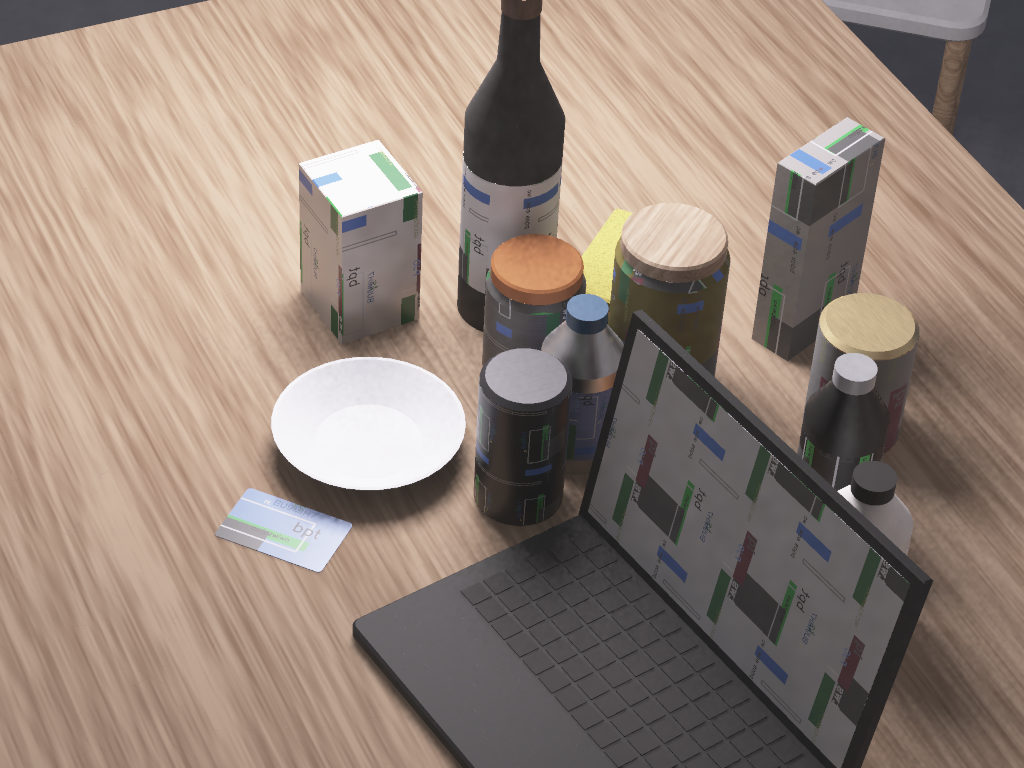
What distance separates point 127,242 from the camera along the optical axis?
2049mm

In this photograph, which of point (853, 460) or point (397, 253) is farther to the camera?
point (397, 253)

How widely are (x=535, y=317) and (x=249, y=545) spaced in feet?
0.897

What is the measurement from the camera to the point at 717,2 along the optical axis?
234.7cm

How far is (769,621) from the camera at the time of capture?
1675 millimetres

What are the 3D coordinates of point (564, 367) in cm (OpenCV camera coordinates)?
(3.7, -1.2, 177.9)

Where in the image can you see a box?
(360,241)

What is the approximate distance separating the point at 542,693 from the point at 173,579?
0.281 meters

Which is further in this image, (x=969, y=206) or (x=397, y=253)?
(x=969, y=206)

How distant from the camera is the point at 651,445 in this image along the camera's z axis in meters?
1.737

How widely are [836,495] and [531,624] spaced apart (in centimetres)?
26.1

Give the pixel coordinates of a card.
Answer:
(284,530)

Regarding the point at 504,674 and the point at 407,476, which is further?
the point at 407,476

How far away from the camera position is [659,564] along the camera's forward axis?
176.1 cm

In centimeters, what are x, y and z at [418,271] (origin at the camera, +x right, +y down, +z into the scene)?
(-7.3, -8.8, 196.0)

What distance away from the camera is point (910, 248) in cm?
209.0

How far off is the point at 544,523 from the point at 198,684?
0.288m

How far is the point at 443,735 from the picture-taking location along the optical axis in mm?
1670

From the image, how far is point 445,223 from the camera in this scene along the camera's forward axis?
2086 mm
